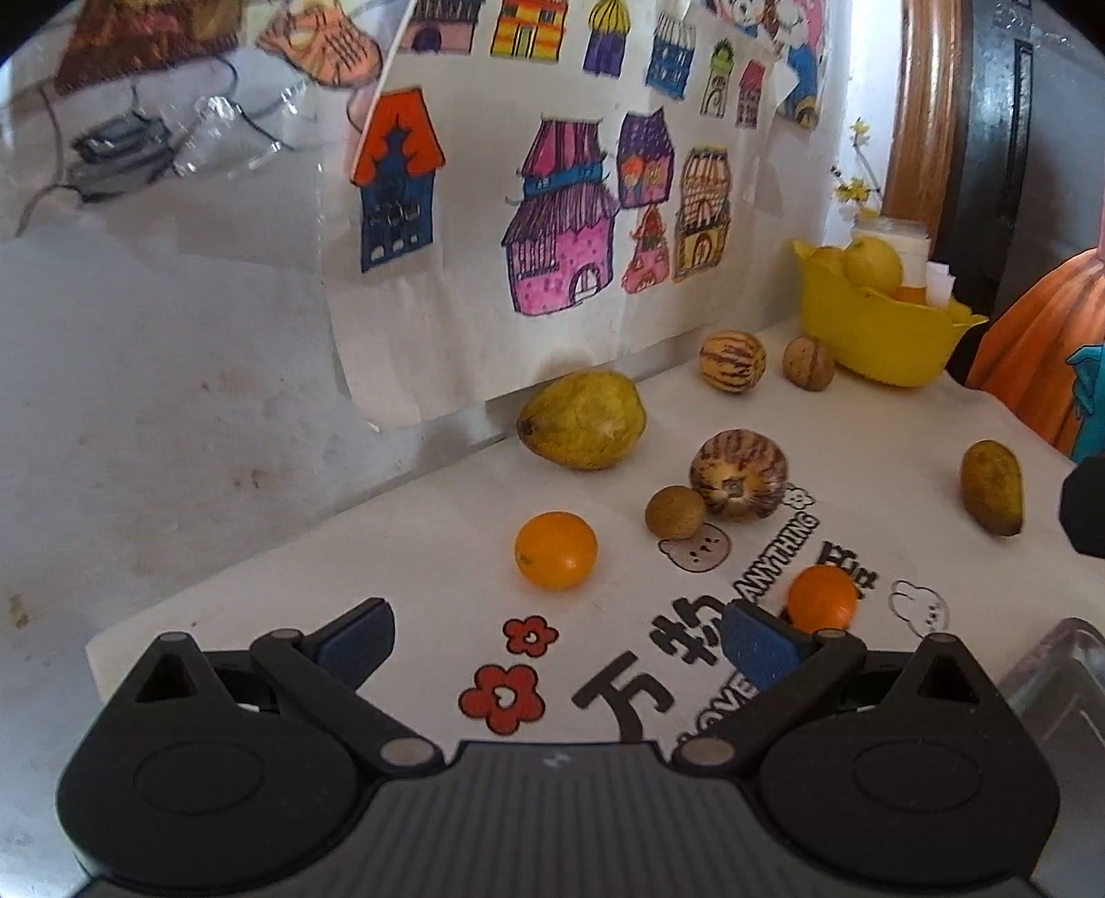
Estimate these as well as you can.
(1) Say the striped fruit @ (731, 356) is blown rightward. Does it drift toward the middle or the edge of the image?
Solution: the edge
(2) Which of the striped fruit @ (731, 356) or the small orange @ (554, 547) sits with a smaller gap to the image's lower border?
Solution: the small orange
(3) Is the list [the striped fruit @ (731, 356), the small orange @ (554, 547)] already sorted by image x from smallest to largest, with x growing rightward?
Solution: no
